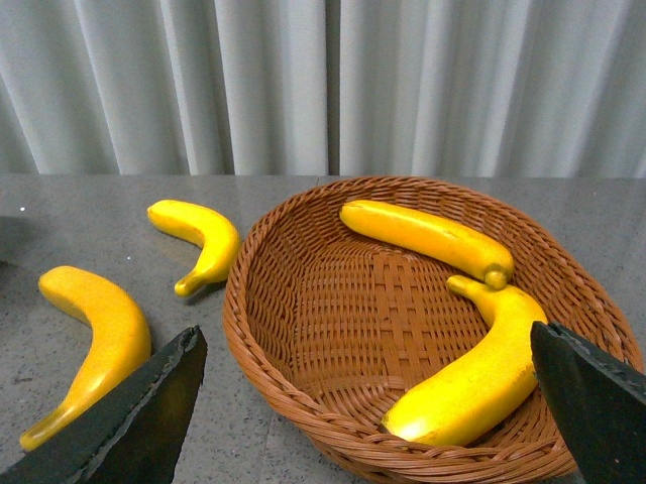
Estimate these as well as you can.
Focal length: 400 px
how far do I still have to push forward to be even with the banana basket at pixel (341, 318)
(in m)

I'd say 0.179m.

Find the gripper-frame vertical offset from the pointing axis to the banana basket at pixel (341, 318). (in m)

It's 0.145m down in the gripper's frame.

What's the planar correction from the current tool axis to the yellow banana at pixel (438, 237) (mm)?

The gripper should go 98mm to the right and 111mm down.

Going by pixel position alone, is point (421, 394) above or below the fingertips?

In the photo, point (421, 394) is below the fingertips.

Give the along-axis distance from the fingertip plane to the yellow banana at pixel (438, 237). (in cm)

Around 25.4cm forward.

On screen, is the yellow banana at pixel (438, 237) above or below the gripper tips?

The yellow banana at pixel (438, 237) appears above the gripper tips in the picture.

